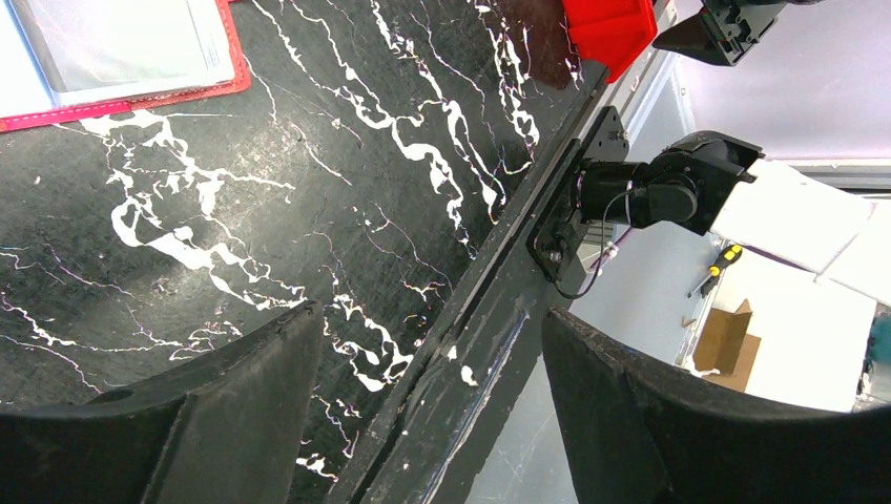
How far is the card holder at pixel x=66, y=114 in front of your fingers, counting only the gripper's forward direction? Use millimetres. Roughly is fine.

84

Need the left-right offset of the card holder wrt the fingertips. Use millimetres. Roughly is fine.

left 154

